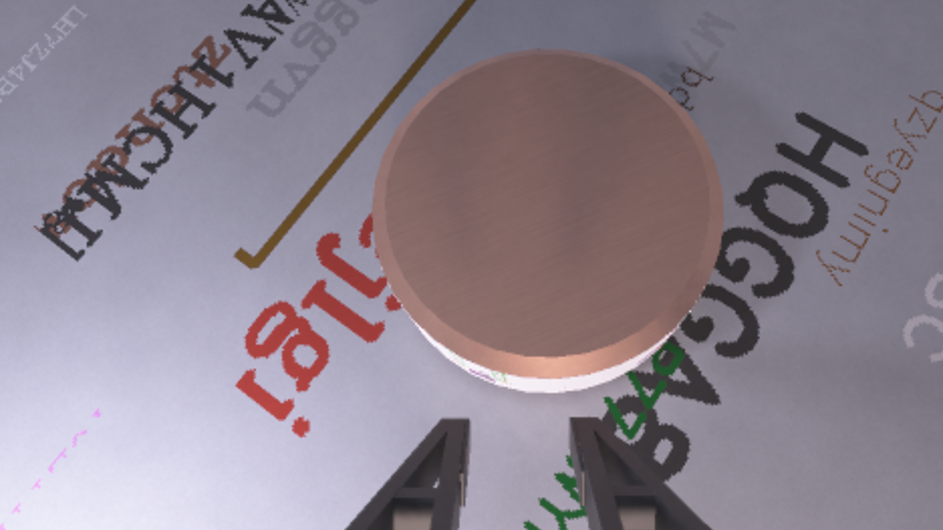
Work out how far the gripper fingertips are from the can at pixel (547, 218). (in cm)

5.9 cm

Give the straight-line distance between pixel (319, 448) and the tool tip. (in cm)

8.4 cm

